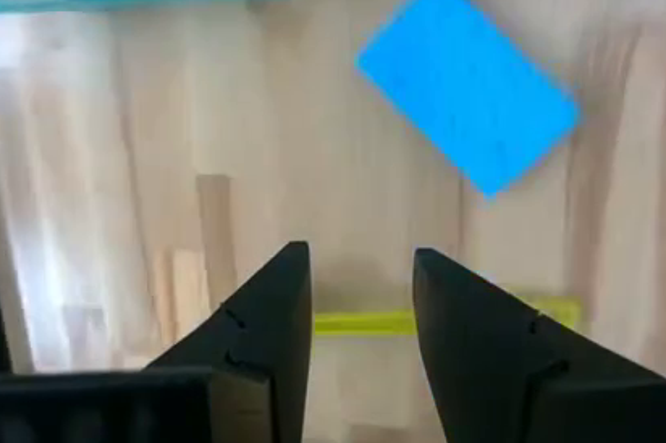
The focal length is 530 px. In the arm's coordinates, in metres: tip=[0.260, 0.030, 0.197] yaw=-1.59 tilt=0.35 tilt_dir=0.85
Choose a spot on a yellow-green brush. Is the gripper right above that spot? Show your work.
Yellow-green brush: at (367, 324)
Where the gripper would land: (433, 169)
Gap right in the picture ~ -0.036 m
Gap up in the picture ~ -0.093 m
Picture right, in the arm's axes = (cos(yaw), sin(yaw)) = (cos(-1.59), sin(-1.59)) = (-0.019, -1.000)
Picture up, in the arm's axes = (-sin(yaw), cos(yaw)) = (1.000, -0.019)
Move = gap right * picture right + gap up * picture up = -0.036 * (-0.019, -1.000) + (-0.093) * (1.000, -0.019) = (-0.092, 0.038) m
Goal = tip + move = (0.260, 0.030) + (-0.092, 0.038) = (0.168, 0.068) m
Length of the move = sqrt((-0.092)**2 + 0.038**2) = 0.100 m
Lined up (within 0.02 m)? 0.100 >= 0.02, so no
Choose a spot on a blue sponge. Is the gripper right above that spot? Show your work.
Blue sponge: at (469, 83)
Where the gripper would land: (433, 169)
Gap right in the picture ~ 0.019 m
Gap up in the picture ~ 0.047 m
Picture right, in the arm's axes = (cos(yaw), sin(yaw)) = (cos(-1.59), sin(-1.59)) = (-0.019, -1.000)
Picture up, in the arm's axes = (-sin(yaw), cos(yaw)) = (1.000, -0.019)
Move = gap right * picture right + gap up * picture up = 0.019 * (-0.019, -1.000) + 0.047 * (1.000, -0.019) = (0.047, -0.020) m
Goal = tip + move = (0.260, 0.030) + (0.047, -0.020) = (0.307, 0.010) m
Length of the move = sqrt(0.047**2 + (-0.020)**2) = 0.051 m
Lined up (within 0.02 m)? 0.051 >= 0.02, so no
